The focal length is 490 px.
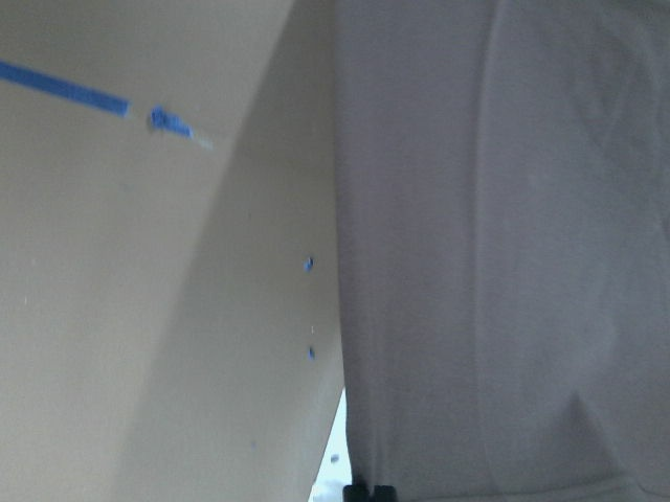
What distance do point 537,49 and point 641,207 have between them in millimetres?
134

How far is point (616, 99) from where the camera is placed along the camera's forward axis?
34.3 cm

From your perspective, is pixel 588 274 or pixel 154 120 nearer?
pixel 154 120

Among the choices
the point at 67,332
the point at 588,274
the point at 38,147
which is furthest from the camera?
the point at 588,274

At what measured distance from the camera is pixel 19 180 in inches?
11.10

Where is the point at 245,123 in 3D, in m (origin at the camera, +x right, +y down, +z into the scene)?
(-0.055, -0.079, 0.296)

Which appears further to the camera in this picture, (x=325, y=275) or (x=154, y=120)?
(x=325, y=275)

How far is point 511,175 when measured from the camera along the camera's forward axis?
0.317 meters

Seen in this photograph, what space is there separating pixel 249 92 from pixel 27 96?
0.125 metres

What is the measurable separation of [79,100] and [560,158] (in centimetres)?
30.6

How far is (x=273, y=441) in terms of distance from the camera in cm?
33.3

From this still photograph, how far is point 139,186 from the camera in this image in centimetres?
29.2

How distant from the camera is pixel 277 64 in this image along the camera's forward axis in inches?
11.51

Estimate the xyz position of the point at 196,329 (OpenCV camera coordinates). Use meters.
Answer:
(-0.089, 0.049, 0.312)

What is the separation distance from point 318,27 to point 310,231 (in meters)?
0.123

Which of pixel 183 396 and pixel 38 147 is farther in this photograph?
pixel 183 396

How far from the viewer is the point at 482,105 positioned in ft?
1.026

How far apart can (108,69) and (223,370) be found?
0.642 ft

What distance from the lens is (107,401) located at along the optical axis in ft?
1.025

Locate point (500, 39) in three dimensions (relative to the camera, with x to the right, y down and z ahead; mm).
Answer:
(106, -138, 312)

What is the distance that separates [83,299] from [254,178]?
129 millimetres

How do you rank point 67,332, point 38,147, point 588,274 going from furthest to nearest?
point 588,274
point 67,332
point 38,147

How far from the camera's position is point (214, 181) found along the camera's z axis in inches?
11.72
